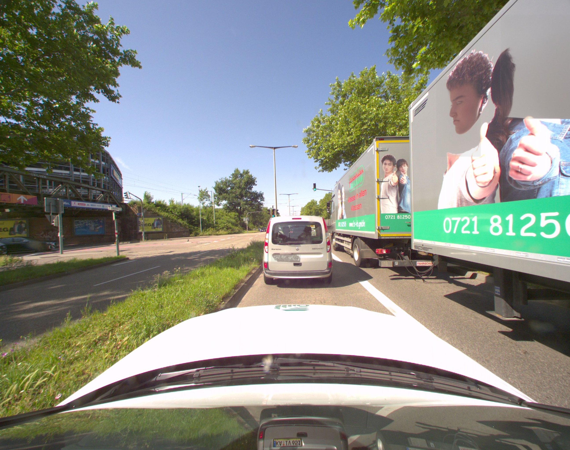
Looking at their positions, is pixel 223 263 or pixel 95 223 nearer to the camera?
pixel 223 263

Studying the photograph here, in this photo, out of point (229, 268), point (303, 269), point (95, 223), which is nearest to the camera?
point (303, 269)

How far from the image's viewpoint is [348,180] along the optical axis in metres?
8.52

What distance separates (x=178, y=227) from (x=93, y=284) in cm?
3766

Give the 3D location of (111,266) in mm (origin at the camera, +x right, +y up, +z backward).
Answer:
(-8980, -2127, -10785)

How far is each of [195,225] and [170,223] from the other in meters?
5.57

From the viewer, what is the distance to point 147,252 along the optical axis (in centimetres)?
1739

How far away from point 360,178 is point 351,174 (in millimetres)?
1179

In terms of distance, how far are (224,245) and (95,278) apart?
11.5 metres

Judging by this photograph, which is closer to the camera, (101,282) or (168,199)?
(101,282)

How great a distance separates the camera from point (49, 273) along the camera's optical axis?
27.3 ft

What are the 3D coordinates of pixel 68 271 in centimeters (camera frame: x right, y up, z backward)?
(-933, -197, -901)

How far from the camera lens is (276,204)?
23.7m

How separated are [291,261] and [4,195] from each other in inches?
1346

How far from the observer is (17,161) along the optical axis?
1033 centimetres

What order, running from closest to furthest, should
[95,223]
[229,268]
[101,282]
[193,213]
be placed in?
[229,268], [101,282], [95,223], [193,213]

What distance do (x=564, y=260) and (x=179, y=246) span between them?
2418cm

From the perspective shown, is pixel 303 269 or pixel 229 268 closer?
pixel 303 269

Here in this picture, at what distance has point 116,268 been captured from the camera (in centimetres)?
994

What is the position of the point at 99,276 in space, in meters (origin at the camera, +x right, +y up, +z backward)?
(-7.12, -1.97, -8.00)

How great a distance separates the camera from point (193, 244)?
77.4 feet

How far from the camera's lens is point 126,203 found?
3774 cm

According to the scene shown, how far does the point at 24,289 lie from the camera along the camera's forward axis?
270 inches
